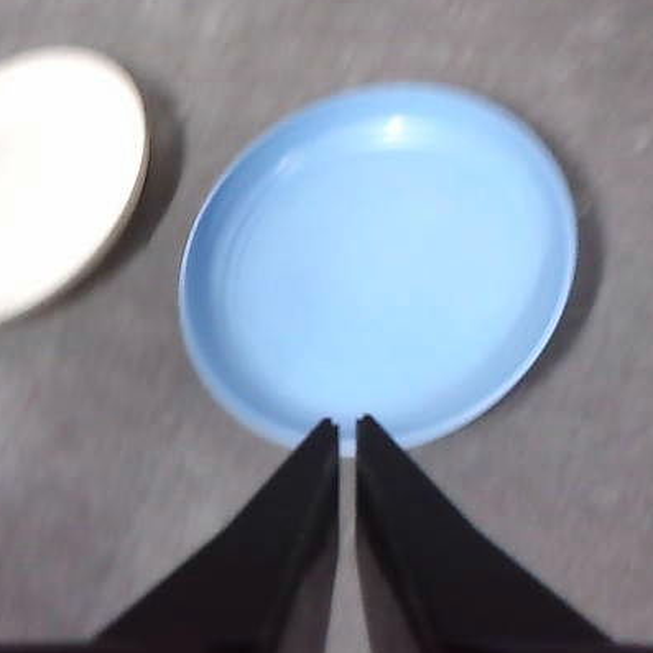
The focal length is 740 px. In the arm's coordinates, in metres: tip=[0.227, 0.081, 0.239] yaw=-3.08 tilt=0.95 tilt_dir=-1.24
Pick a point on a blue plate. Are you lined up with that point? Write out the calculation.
Blue plate: pixel (379, 260)
Spot straight below the gripper: (532, 596)
Error right in the picture ≈ -0.056 m
Error up in the picture ≈ 0.159 m
Picture right, in the arm's axes = (cos(yaw), sin(yaw)) = (cos(-3.08), sin(-3.08)) = (-0.998, -0.062)
Picture up, in the arm's axes = (-sin(yaw), cos(yaw)) = (0.062, -0.998)
Move = error right × picture right + error up × picture up = -0.056 × (-0.998, -0.062) + 0.159 × (0.062, -0.998) = (0.066, -0.155) m
New position = tip + move = (0.227, 0.081) + (0.066, -0.155) = (0.293, -0.074) m
Distance to move = √(0.066² + (-0.155)²) = 0.168 m
Lined up (within 0.02 m)? 0.168 ≥ 0.02, so no
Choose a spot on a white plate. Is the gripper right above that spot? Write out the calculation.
White plate: pixel (10, 183)
Spot straight below the gripper: (532, 596)
Error right in the picture ≈ -0.302 m
Error up in the picture ≈ 0.256 m
Picture right, in the arm's axes = (cos(yaw), sin(yaw)) = (cos(-3.08), sin(-3.08)) = (-0.998, -0.062)
Picture up, in the arm's axes = (-sin(yaw), cos(yaw)) = (0.062, -0.998)
Move = error right × picture right + error up × picture up = -0.302 × (-0.998, -0.062) + 0.256 × (0.062, -0.998) = (0.317, -0.237) m
New position = tip + move = (0.227, 0.081) + (0.317, -0.237) = (0.544, -0.156) m
Distance to move = √(0.317² + (-0.237)²) = 0.396 m
Lined up (within 0.02 m)? 0.396 ≥ 0.02, so no
